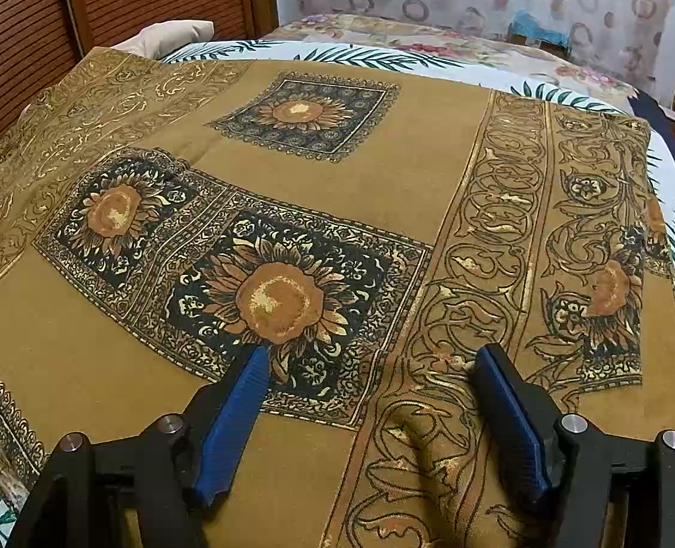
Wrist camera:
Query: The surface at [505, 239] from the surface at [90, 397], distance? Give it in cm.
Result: approx 17.6 cm
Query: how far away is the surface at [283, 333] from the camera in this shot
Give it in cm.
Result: It's 12.7 cm away.
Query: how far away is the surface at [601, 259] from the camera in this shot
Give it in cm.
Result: It's about 12.7 cm away.
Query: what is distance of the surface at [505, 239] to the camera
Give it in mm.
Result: Maybe 142 mm.
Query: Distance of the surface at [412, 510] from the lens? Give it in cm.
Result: 8.5 cm, roughly.
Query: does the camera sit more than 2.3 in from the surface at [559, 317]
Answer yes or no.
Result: Yes.
